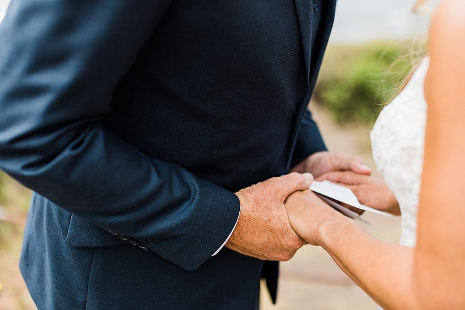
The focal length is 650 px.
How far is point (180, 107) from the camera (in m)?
0.871
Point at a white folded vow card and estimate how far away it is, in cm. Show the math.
Position in the image: (343, 197)
Edge pixels: (311, 183), (392, 216)
Span in pixels = sqrt((392 - 311)**2 + (216 - 183)**2) = 87 px
Actual span ~ 13.3 cm
Depth = focal length * actual span / span in pixels = 650 * 13.3 / 87 = 99.4 cm
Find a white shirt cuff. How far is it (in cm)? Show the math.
Position in the image: (229, 236)
Edge pixels: (214, 255), (239, 209)
Span in pixels = sqrt((239 - 214)**2 + (255 - 209)**2) = 52 px
Actual span ~ 7.6 cm
Depth = focal length * actual span / span in pixels = 650 * 7.6 / 52 = 95.0 cm
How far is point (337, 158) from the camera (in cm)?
115.4
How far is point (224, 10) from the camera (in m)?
0.814
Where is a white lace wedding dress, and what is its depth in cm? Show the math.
Position in the image: (403, 148)
Edge pixels: (401, 243), (423, 59)
Span in pixels = sqrt((423 - 401)**2 + (243 - 59)**2) = 185 px
Actual span ~ 24.2 cm
Depth = focal length * actual span / span in pixels = 650 * 24.2 / 185 = 85.0 cm
